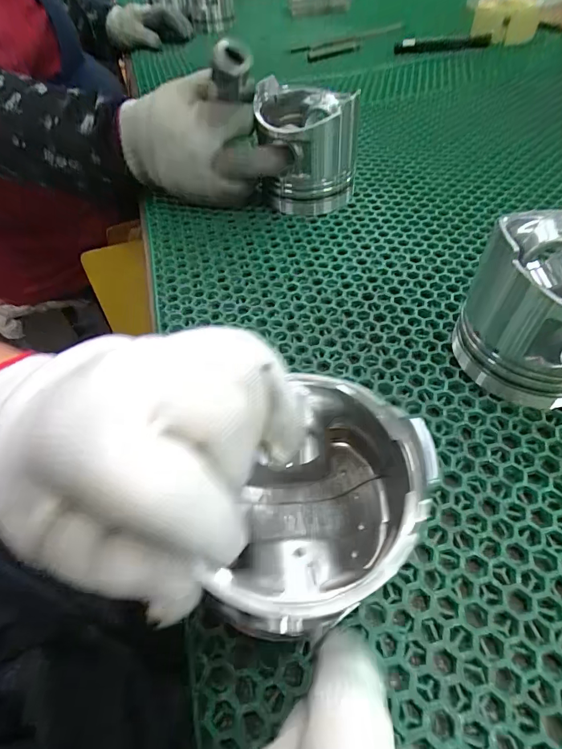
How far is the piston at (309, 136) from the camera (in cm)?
36.0
